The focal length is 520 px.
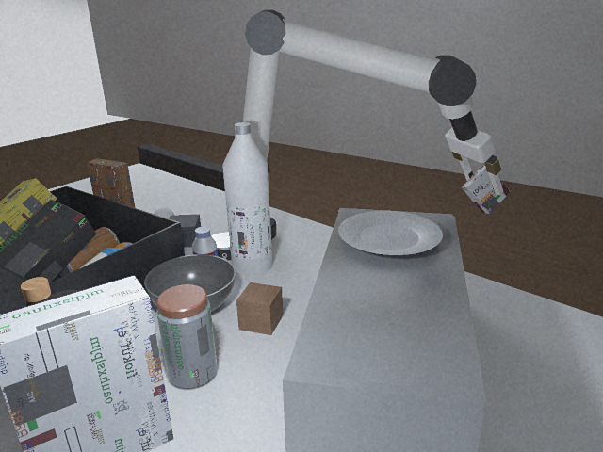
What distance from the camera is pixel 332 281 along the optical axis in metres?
0.740

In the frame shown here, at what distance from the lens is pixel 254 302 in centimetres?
88.2

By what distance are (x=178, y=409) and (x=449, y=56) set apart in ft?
2.540

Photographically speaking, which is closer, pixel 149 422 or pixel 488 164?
pixel 149 422

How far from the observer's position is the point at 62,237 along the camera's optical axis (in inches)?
38.39

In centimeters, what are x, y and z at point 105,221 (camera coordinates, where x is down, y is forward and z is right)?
(-1.0, 120.8, -45.9)

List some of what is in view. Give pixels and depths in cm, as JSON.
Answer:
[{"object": "jar", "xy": [187, 335], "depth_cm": 73.8}, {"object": "box", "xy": [483, 191], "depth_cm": 117.6}, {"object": "cube", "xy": [260, 308], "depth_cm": 88.1}]

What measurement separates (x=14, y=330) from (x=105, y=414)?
155 millimetres

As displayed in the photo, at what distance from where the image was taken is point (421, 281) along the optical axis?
2.411ft

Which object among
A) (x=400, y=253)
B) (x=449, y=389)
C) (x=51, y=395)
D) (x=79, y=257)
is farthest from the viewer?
(x=79, y=257)

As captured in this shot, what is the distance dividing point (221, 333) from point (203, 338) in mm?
151

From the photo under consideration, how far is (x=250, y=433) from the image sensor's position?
0.703 m

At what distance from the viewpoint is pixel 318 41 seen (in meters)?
1.004

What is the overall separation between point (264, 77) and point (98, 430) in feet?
2.400

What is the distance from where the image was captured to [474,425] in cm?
53.1

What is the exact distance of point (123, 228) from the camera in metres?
1.171

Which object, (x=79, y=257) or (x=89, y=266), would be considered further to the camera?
(x=79, y=257)

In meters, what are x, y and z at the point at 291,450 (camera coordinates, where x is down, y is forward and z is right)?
(0.260, 0.598, -0.011)
